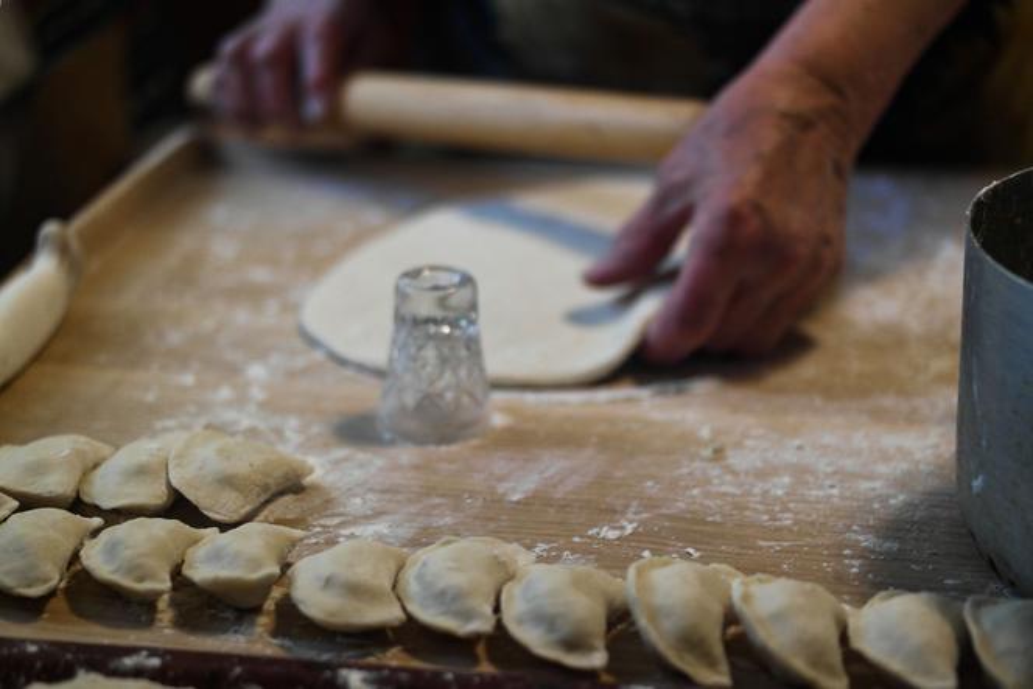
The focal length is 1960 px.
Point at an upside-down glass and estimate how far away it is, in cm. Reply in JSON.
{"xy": [434, 361], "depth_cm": 102.9}
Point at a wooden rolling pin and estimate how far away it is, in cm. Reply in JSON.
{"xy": [492, 118], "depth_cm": 133.4}
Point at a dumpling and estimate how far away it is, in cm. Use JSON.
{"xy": [232, 475], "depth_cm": 95.5}
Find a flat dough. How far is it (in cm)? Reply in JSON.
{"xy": [507, 283], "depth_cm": 121.9}
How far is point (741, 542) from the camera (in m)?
0.939
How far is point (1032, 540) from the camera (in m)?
0.857
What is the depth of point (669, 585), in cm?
86.1
